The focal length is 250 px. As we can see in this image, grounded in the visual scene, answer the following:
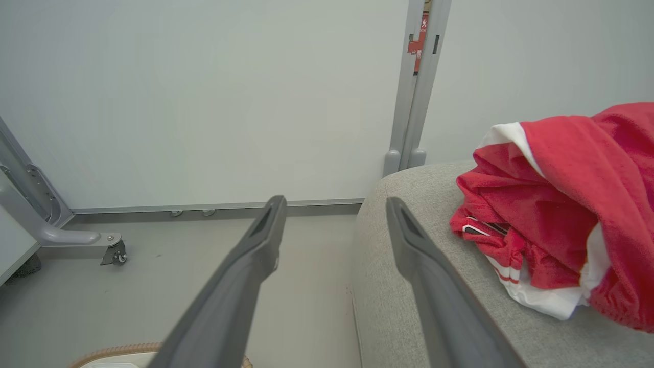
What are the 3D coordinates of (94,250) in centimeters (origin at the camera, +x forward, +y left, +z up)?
(68.7, 65.4, -19.0)

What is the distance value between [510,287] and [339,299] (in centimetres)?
42.3

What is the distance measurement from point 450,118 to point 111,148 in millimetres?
835

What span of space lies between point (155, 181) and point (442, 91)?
2.483 feet

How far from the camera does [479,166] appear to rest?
0.792 ft

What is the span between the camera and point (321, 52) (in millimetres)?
511

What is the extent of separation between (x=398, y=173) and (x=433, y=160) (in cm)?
32.5

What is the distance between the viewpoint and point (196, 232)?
74.0 centimetres

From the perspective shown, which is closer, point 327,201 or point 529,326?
point 529,326

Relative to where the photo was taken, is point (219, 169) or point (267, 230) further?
point (219, 169)

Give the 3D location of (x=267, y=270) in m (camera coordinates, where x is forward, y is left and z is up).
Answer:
(0.087, 0.020, -0.030)

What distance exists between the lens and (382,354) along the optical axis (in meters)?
0.25

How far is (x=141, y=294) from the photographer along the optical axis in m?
0.58

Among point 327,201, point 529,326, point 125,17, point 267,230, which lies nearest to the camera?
point 267,230

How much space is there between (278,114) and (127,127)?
36.0cm

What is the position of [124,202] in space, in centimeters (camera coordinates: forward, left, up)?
(70.5, 57.6, -5.5)

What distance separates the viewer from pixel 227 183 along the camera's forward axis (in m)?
0.68

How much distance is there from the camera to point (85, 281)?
0.61m

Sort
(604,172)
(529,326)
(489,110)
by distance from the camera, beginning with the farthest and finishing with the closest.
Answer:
(489,110) > (529,326) > (604,172)

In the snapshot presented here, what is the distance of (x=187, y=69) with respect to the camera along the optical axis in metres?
0.52

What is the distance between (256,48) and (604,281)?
57.9 centimetres

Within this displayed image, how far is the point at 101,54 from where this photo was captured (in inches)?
19.28

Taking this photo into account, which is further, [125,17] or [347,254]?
[347,254]
